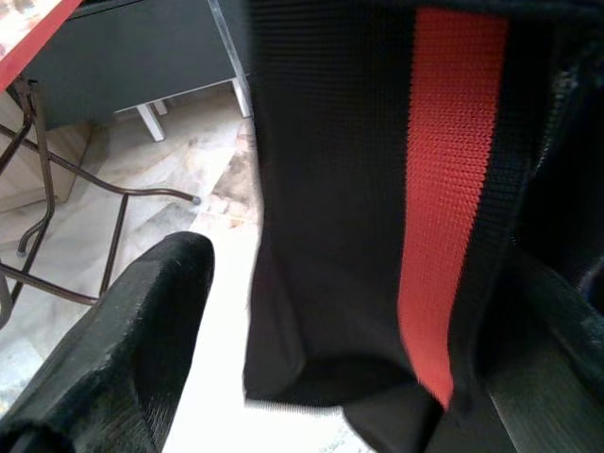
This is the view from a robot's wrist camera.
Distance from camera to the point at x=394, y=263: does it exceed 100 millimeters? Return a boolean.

false

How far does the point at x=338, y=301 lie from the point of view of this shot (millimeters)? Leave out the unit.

109

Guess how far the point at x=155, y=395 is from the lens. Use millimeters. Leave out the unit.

65

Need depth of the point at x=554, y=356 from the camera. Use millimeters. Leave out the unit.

62

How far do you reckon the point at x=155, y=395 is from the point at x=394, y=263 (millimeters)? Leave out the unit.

54

